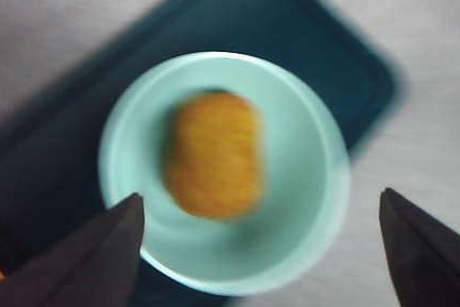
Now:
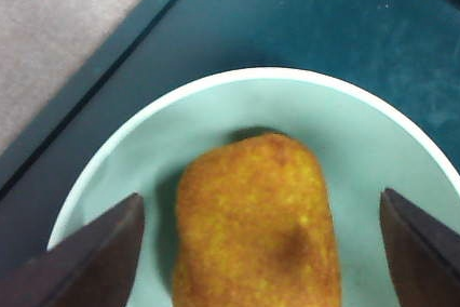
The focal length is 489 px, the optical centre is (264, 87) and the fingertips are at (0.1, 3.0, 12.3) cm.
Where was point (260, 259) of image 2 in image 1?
[219, 154]
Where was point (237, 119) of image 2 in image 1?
[212, 82]
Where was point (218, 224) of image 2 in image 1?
[198, 134]
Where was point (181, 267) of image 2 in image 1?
[179, 154]
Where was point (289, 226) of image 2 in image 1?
[236, 140]
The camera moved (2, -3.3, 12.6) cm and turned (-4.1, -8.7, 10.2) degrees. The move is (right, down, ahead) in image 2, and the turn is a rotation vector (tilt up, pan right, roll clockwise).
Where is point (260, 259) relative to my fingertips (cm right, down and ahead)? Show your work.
In image 1: (219, 154)
Lens distortion: small
Without the rotation = (219, 154) rotated by (4.1, 8.7, -10.2) degrees = (302, 119)
Shift in y = 119 - 259 = -140 px
Pixels from centre = 119 - 87 = 32 px
Depth = (focal length * move down - pixels from centre * move ahead) / shift = (489 * (-3.3) - 32 * 12.6) / (-140) = (-1613.7 - 403.2) / (-140) = -2016.9 / (-140) = 14.4 cm
Right of the camera = (x - centre x) * depth / focal length = (260 - 264) * 14.4 / 489 = -0.1 cm
Down from the camera = (y - centre y) * depth / focal length = (259 - 87) * 14.4 / 489 = 5.1 cm
Offset = (right, down, depth) - fingertips = (-0.1, 5.1, 14.4) - (0.1, 3.0, 12.3) = (-0.2, 2.1, 2.1) cm
Would the fingertips close on that exact spot? no
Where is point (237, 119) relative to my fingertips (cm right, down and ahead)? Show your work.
In image 1: (212, 82)
Lens distortion: small
Without the rotation = (212, 82) rotated by (4.1, 8.7, -10.2) degrees = (283, 50)
Shift in y = 50 - 119 = -69 px
Pixels from centre = 50 - 87 = -37 px
Depth = (focal length * move down - pixels from centre * move ahead) / shift = (489 * (-3.3) - (-37) * 12.6) / (-69) = (-1613.7 - (-466.2)) / (-69) = -1147.5 / (-69) = 16.6 cm
Right of the camera = (x - centre x) * depth / focal length = (237 - 264) * 16.6 / 489 = -0.9 cm
Down from the camera = (y - centre y) * depth / focal length = (119 - 87) * 16.6 / 489 = 1.1 cm
Offset = (right, down, depth) - fingertips = (-0.9, 1.1, 16.6) - (0.1, 3.0, 12.3) = (-1.0, -1.9, 4.3) cm
Would the fingertips close on that exact spot? no
